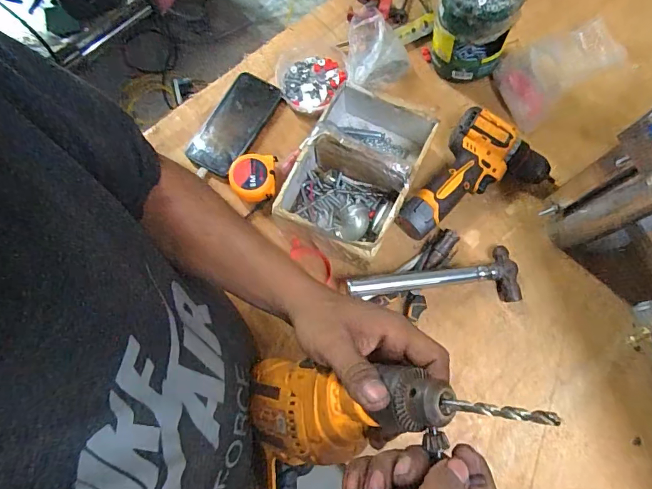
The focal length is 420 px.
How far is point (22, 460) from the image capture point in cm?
19.5

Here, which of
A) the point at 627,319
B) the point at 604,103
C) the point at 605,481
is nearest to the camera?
the point at 605,481

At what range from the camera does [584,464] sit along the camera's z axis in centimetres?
52.2

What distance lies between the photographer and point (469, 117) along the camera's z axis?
22.62 inches

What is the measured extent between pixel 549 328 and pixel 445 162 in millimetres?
273

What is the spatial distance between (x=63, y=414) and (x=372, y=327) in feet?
0.629

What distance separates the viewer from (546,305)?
574mm

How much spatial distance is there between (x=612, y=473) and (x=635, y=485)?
0.090 feet

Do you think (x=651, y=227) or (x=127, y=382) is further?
(x=651, y=227)

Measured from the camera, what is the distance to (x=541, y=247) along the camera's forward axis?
1.935ft

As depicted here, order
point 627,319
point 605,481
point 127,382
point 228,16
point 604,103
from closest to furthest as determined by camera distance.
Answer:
point 127,382, point 605,481, point 627,319, point 604,103, point 228,16

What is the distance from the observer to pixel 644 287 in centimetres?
58.7

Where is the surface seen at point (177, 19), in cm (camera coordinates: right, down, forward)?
(-52.7, -79.8, 147.7)

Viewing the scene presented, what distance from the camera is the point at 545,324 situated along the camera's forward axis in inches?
22.36

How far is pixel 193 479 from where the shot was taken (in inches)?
12.10

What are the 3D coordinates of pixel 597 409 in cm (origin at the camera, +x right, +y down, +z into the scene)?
(35.1, 21.4, 53.7)

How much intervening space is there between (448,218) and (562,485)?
363 millimetres

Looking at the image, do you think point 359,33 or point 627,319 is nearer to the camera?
point 627,319

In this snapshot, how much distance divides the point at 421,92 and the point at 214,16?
115.0 cm

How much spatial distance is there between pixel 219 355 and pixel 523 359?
40.6cm

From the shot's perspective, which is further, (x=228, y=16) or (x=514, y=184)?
(x=228, y=16)

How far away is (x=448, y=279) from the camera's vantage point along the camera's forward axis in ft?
1.807

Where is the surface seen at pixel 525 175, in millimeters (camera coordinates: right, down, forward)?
(288, -100, 602)
